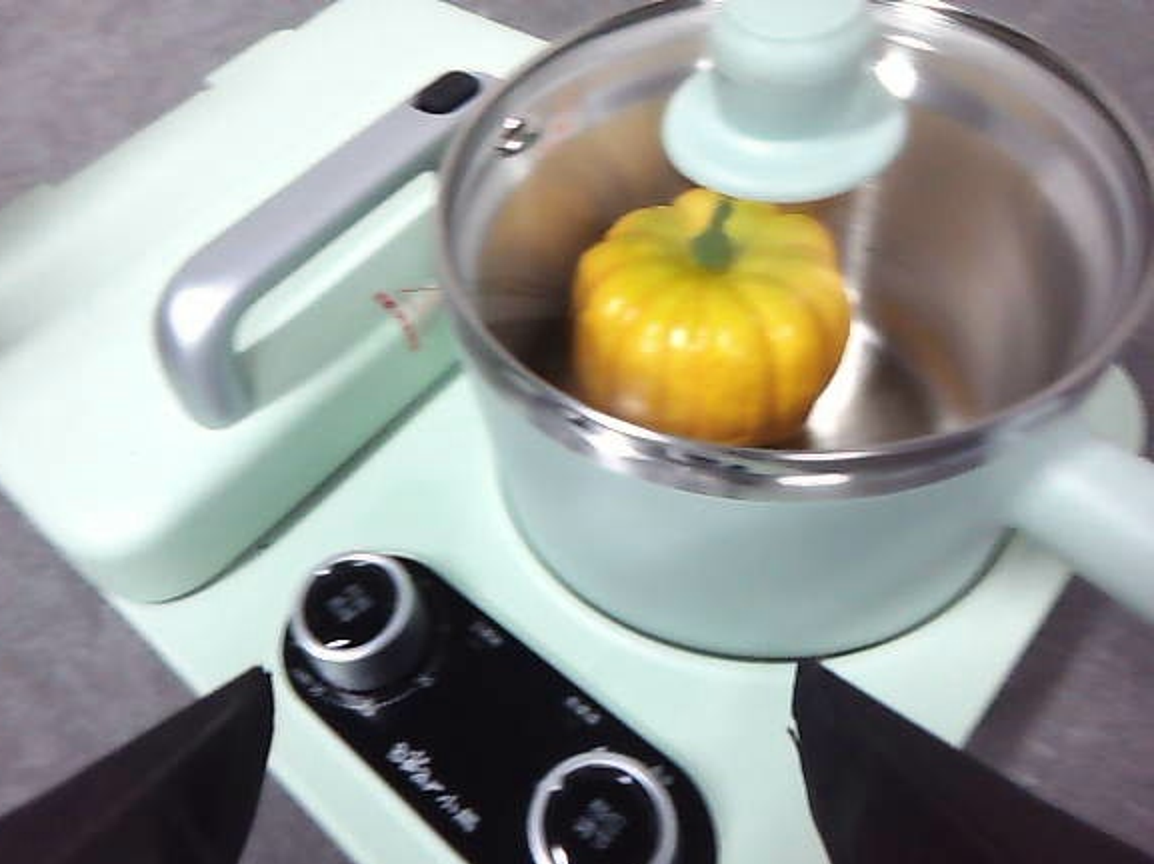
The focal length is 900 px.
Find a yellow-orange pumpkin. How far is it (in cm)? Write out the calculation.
Pixel: (713, 317)
Opposite edges: (572, 284), (844, 349)
Apparent size = √((844 - 572)² + (349 - 284)²) = 280 px
True size ≈ 7.9 cm
Depth = focal length × true size / apparent size = 900 × 7.9 / 280 = 25.4 cm
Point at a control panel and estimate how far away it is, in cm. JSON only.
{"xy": [495, 771], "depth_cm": 22.8}
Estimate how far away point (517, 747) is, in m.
0.231
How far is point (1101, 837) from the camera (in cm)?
7.9
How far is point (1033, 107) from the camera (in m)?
0.215
